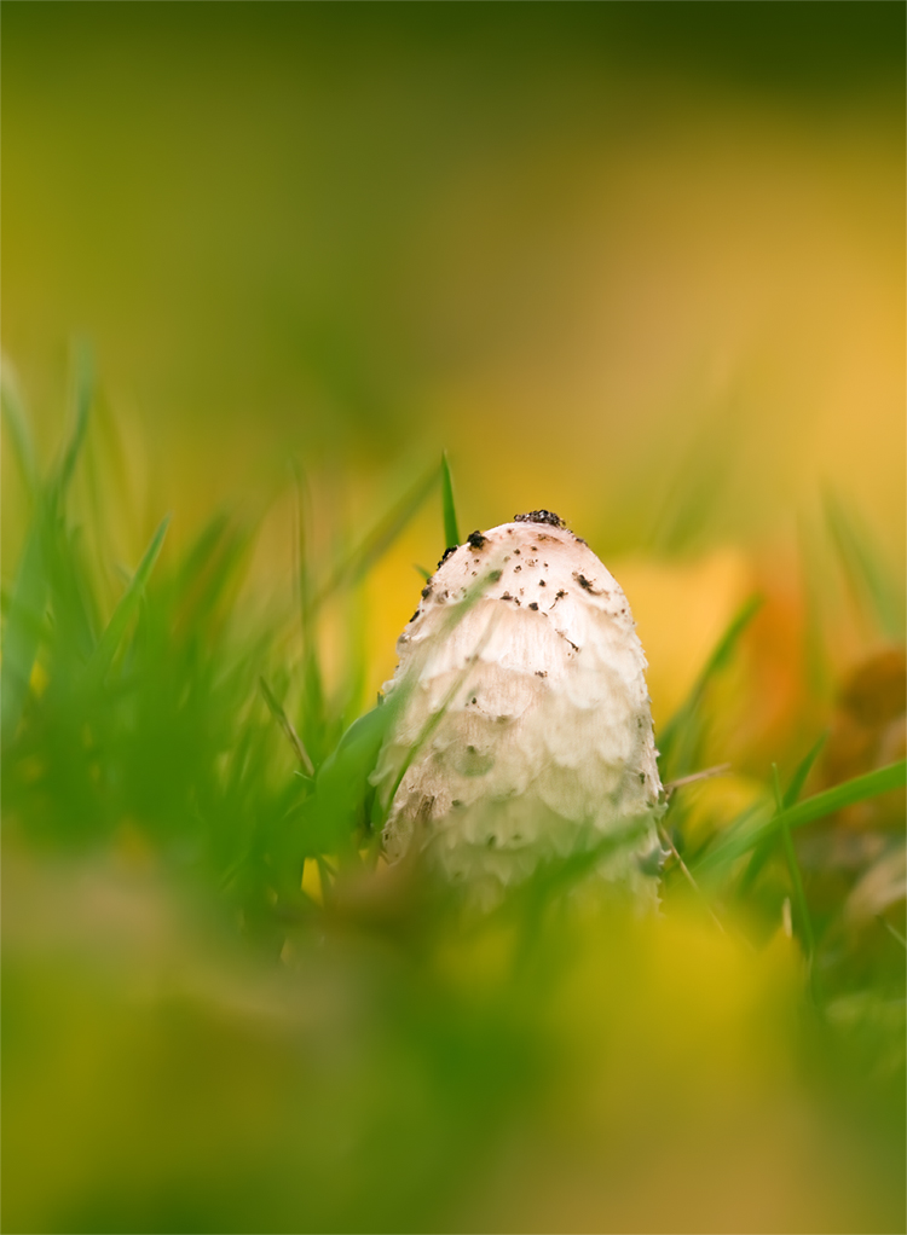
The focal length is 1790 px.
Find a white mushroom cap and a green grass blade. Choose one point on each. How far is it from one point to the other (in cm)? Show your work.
White mushroom cap: pixel (521, 712), depth ≈ 27.7 cm
Green grass blade: pixel (793, 873), depth ≈ 28.1 cm
Gap across the image ≈ 5.0 cm
Depth gap = 28.1 - 27.7 = 0.4 cm
Total distance = √(gap across the image² + depth gap²) = √(5.0² + 0.4²) = 5.0 cm
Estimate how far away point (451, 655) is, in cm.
28.4
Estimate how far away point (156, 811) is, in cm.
23.8
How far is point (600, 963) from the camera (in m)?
0.207
